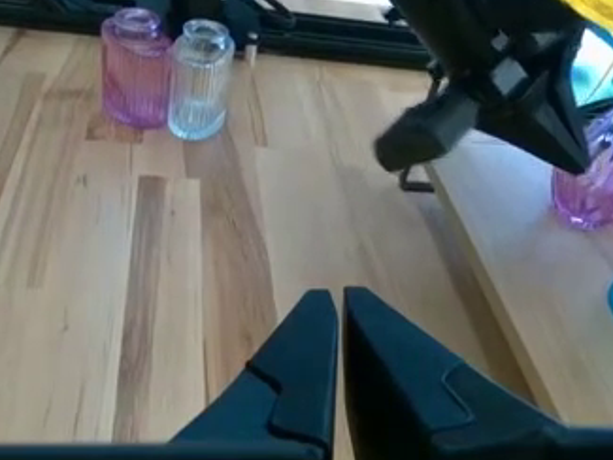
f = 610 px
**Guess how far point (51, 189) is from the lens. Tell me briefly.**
Looking through the camera, point (51, 189) is about 16.2 inches away.

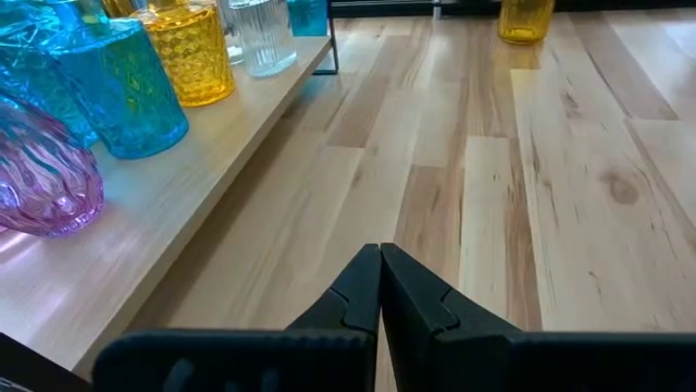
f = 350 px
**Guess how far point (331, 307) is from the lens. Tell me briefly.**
Looking through the camera, point (331, 307) is about 2.6 inches away.

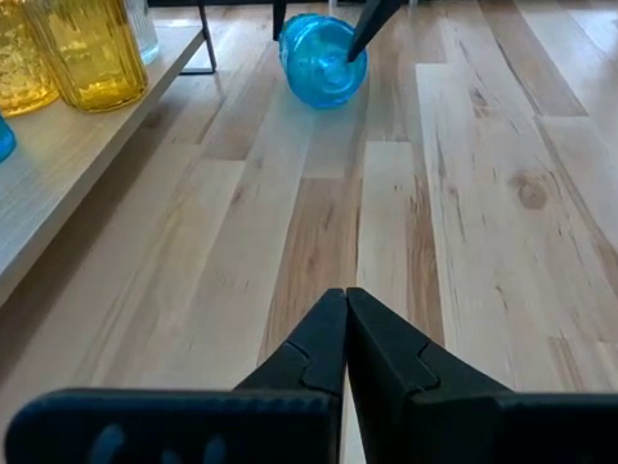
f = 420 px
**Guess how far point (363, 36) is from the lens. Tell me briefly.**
Looking through the camera, point (363, 36) is about 11.9 inches away.

